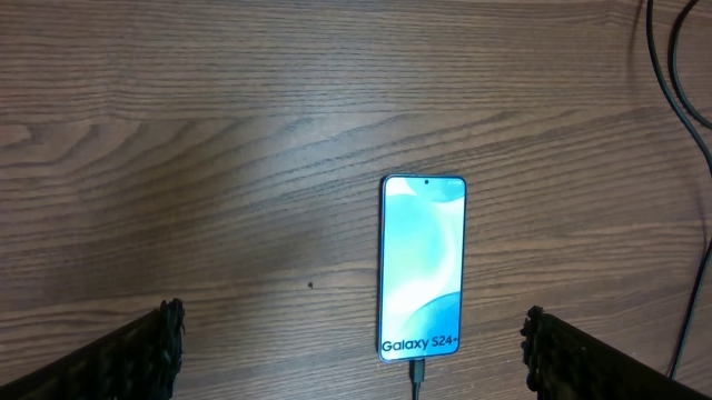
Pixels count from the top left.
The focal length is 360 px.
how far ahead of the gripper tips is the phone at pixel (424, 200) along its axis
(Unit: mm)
201 mm
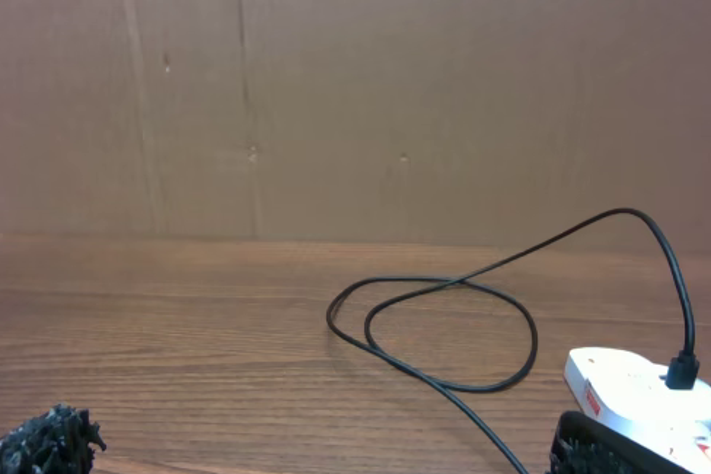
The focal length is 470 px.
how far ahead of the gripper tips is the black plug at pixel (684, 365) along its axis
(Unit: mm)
157 mm
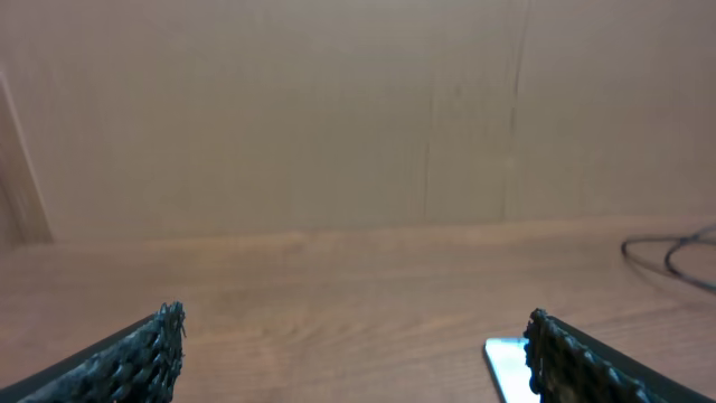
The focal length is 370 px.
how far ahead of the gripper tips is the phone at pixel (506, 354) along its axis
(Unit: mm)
195 mm
